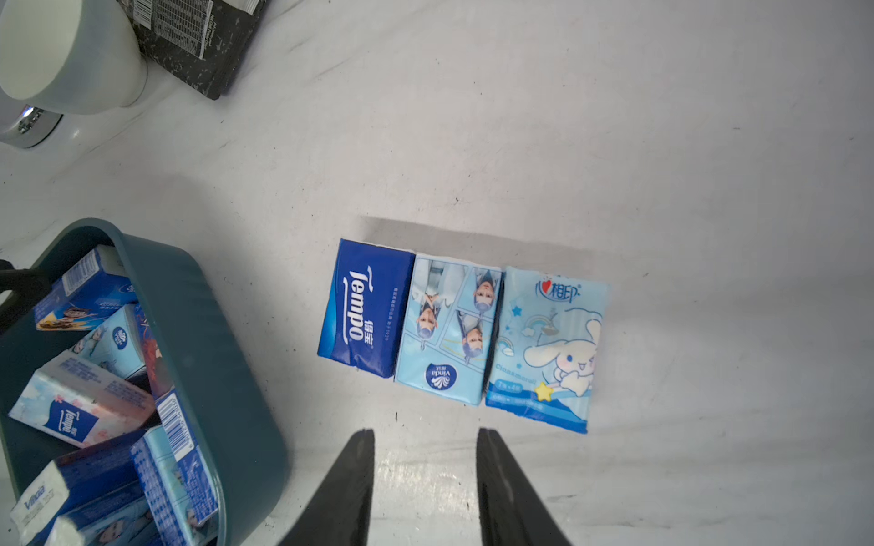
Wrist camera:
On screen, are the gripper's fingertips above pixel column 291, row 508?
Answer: yes
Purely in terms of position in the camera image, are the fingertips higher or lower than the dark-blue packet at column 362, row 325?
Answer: lower
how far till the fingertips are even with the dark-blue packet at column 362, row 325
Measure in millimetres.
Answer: 90 mm
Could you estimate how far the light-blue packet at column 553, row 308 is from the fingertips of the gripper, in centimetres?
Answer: 9.7 cm
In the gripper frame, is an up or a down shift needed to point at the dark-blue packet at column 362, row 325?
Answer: down
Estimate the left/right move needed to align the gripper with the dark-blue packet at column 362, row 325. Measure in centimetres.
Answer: 3.9 cm to the left
